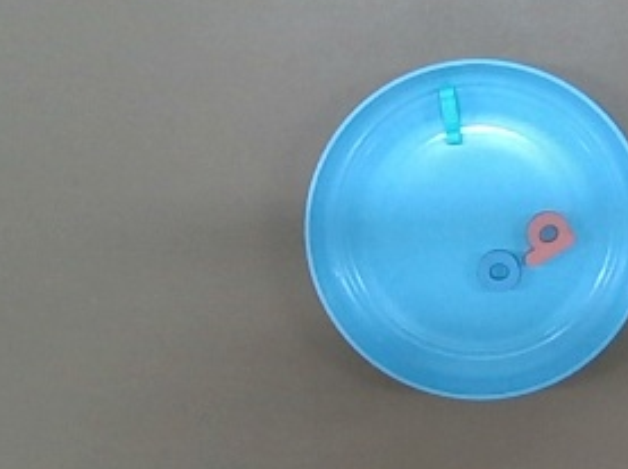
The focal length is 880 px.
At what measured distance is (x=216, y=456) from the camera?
0.576 metres

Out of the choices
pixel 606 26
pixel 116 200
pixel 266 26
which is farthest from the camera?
pixel 116 200

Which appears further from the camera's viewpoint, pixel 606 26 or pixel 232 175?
pixel 232 175

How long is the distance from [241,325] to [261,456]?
0.281ft

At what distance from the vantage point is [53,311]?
579mm

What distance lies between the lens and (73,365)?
1.914 ft

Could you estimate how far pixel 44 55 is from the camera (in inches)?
21.63

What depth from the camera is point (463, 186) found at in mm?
509

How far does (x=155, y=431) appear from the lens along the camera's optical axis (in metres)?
0.581

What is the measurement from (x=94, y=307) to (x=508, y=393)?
25.9cm

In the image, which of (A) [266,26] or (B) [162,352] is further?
(B) [162,352]

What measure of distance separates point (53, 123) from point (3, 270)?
3.86 inches

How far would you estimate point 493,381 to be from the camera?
51.2 cm

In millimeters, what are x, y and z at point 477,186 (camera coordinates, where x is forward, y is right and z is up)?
(507, 96, 28)

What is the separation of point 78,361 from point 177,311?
73 mm

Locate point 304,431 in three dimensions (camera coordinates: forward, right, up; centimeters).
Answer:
(56.1, -0.4, -12.2)

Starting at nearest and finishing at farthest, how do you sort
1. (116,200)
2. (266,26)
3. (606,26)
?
(606,26) → (266,26) → (116,200)

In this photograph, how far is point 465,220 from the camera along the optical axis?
51.2cm

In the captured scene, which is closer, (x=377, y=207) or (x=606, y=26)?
(x=606, y=26)

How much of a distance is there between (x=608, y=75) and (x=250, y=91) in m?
0.210

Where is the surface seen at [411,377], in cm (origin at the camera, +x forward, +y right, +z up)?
(51.8, 5.8, -8.4)

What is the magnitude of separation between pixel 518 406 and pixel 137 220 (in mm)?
258

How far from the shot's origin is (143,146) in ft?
1.797
